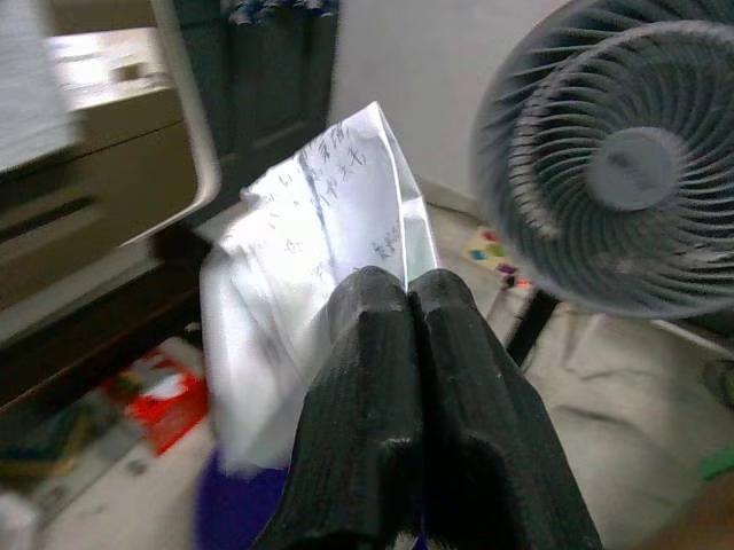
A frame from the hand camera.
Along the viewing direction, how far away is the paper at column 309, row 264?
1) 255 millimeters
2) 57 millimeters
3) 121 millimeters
3)
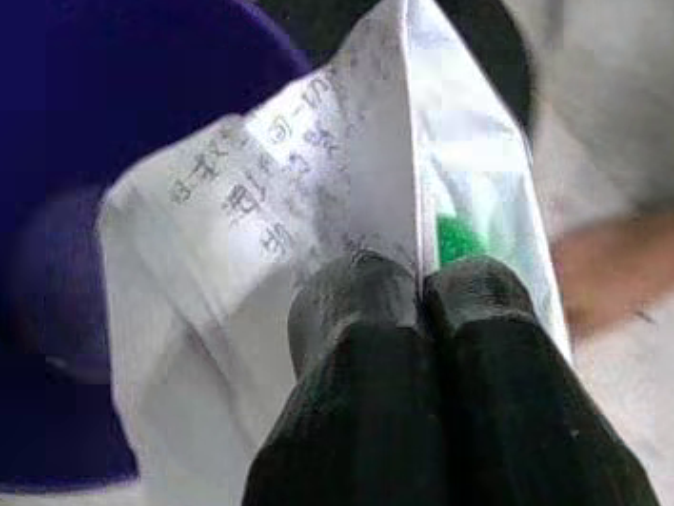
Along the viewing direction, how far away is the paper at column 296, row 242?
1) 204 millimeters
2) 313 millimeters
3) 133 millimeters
3)
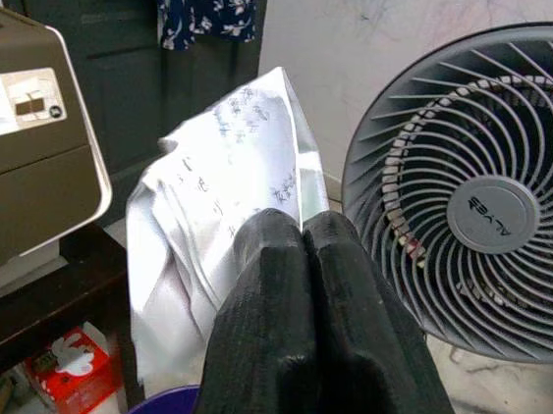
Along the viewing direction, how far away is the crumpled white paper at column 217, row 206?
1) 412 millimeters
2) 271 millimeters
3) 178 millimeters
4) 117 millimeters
4)
